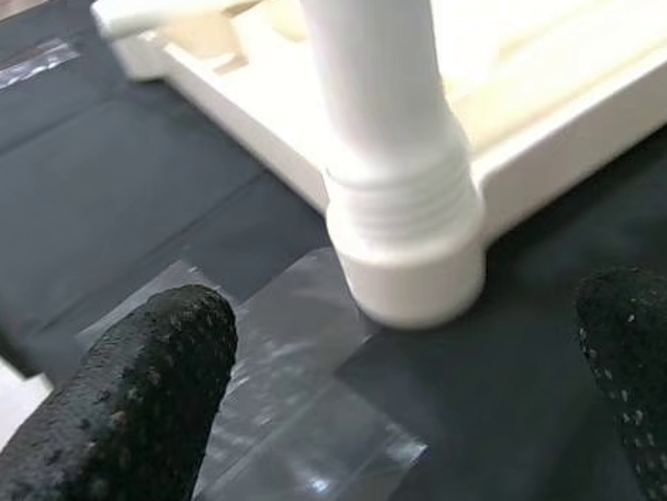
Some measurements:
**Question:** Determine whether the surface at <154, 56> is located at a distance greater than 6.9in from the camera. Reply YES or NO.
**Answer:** YES

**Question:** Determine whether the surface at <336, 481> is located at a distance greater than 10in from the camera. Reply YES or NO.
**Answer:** NO

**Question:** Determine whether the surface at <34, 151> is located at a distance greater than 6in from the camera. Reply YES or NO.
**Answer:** YES

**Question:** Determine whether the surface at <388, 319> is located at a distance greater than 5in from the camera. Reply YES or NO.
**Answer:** YES

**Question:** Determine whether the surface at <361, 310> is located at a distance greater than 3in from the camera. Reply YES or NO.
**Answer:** YES

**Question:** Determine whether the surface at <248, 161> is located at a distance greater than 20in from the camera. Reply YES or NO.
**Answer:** NO

